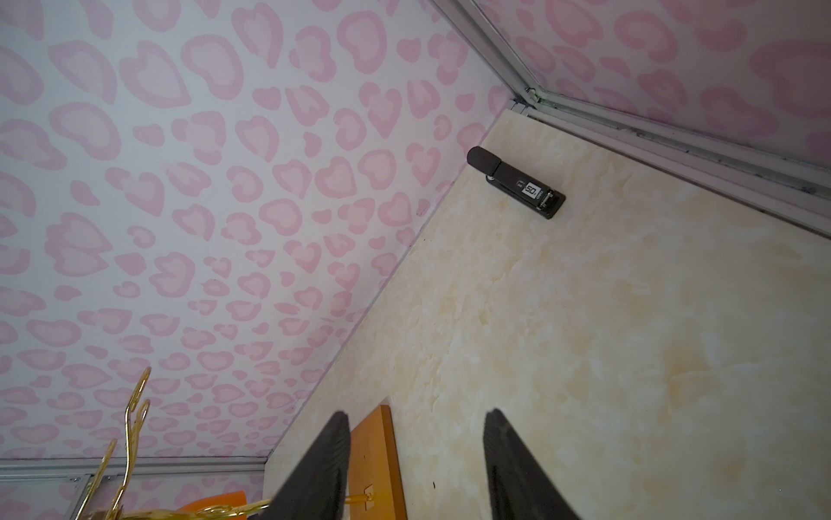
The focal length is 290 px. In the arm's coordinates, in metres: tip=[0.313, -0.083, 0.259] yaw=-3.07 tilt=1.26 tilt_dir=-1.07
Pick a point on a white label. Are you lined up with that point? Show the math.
White label: at (532, 190)
Spot straight below the gripper: (666, 446)
Error right in the picture ≈ -0.024 m
Error up in the picture ≈ 0.251 m
Picture right, in the arm's axes = (cos(yaw), sin(yaw)) = (cos(-3.07), sin(-3.07)) = (-0.997, -0.072)
Picture up, in the arm's axes = (-sin(yaw), cos(yaw)) = (0.072, -0.997)
Move = error right × picture right + error up × picture up = -0.024 × (-0.997, -0.072) + 0.251 × (0.072, -0.997) = (0.042, -0.249) m
Goal = tip + move = (0.313, -0.083) + (0.042, -0.249) = (0.355, -0.332) m
Distance to move = √(0.042² + (-0.249)²) = 0.253 m
Lined up (within 0.02 m)? 0.253 ≥ 0.02, so no
